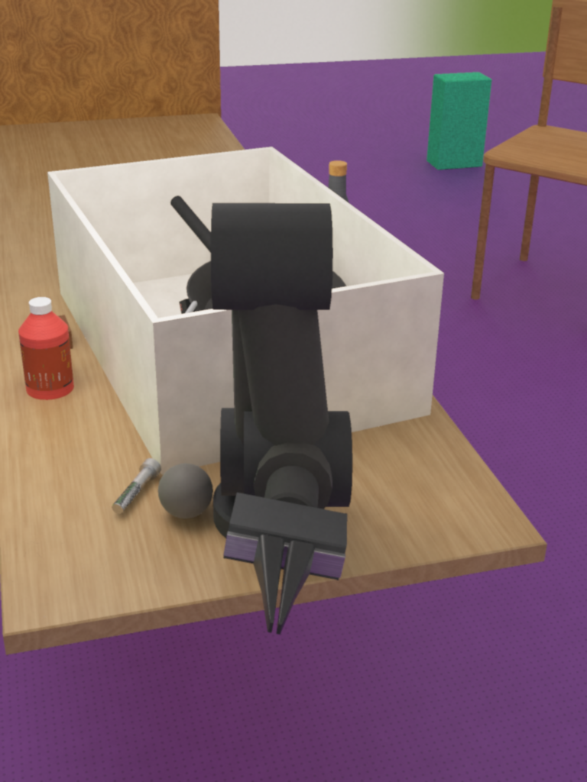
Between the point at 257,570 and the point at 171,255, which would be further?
the point at 171,255

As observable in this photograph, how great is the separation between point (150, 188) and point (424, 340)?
629mm

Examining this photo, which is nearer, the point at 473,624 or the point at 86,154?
the point at 473,624

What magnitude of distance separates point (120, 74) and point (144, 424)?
1.63 m

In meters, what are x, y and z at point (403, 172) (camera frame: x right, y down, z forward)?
(0.461, -0.914, 4.321)

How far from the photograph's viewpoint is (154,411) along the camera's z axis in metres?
1.32

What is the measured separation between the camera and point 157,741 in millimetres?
1721

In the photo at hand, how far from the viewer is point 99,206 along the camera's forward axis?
5.781ft

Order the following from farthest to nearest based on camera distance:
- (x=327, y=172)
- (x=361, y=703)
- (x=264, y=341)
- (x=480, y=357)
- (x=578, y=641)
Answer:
(x=327, y=172) → (x=480, y=357) → (x=578, y=641) → (x=361, y=703) → (x=264, y=341)

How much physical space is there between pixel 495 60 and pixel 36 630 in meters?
5.72

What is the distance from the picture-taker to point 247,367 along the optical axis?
1039mm

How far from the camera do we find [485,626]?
1972mm

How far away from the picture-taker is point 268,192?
1.88 m

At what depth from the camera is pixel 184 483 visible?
1.23 m

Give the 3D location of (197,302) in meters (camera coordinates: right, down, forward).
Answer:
(-0.142, -0.130, 1.530)

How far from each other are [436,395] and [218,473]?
1.46 metres

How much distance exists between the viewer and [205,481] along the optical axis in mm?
1239
